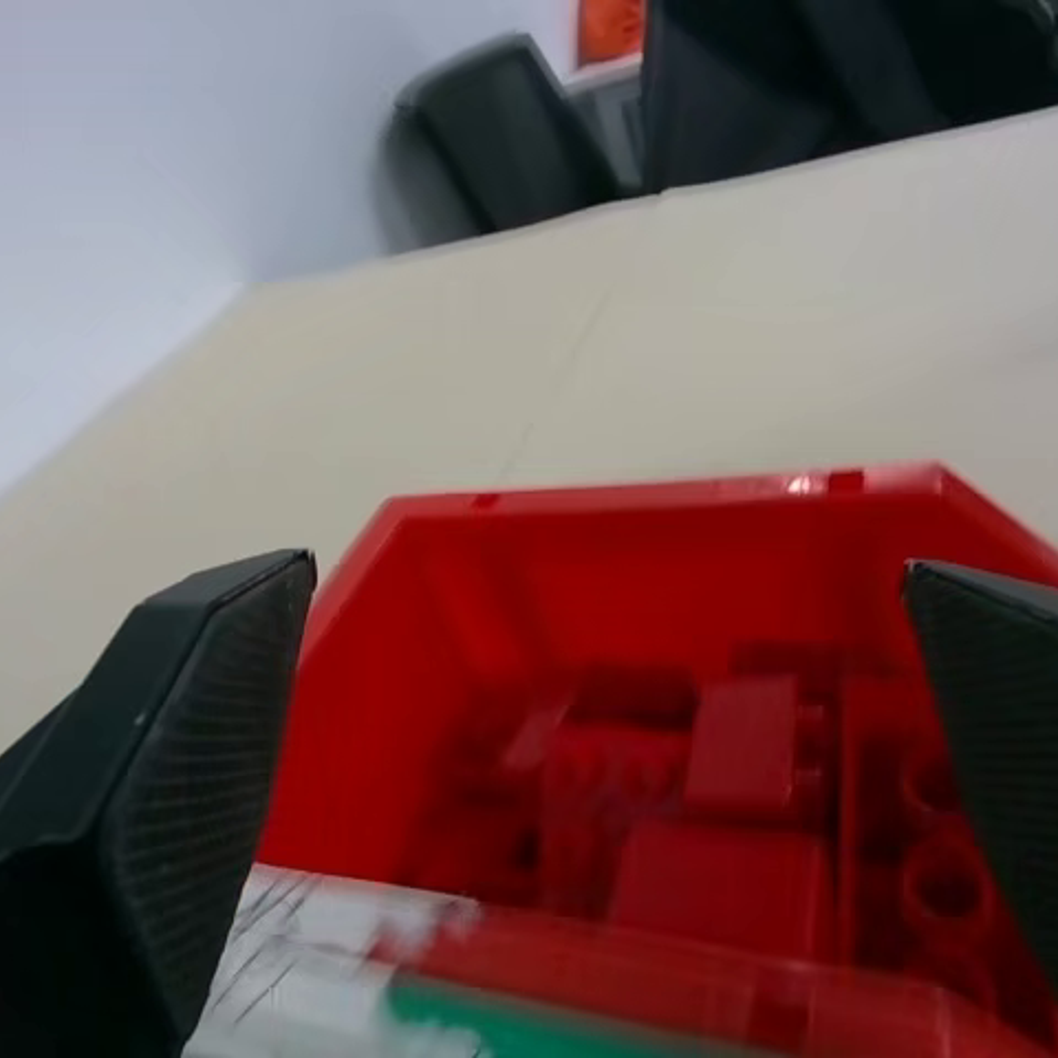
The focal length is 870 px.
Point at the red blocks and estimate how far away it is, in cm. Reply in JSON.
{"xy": [695, 772], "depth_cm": 17.5}
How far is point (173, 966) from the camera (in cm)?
6.5
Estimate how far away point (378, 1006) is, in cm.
12.6
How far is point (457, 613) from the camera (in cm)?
24.5
